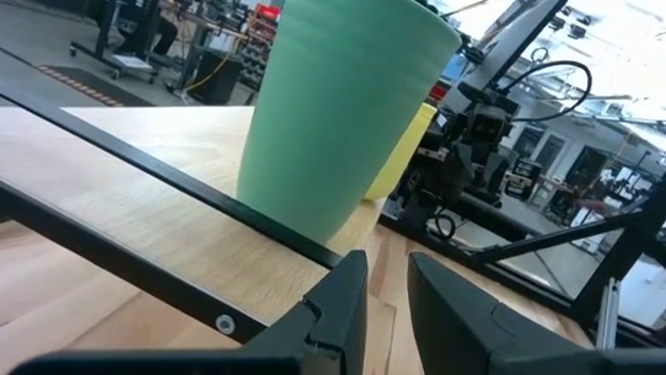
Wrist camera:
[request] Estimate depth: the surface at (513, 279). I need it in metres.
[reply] Close to 0.810 m.
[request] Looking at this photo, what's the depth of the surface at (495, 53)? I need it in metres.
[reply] 1.365 m or so.
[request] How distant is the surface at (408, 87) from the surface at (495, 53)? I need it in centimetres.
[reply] I'd say 136.6 cm.
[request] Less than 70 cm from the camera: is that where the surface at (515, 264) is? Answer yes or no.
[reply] no
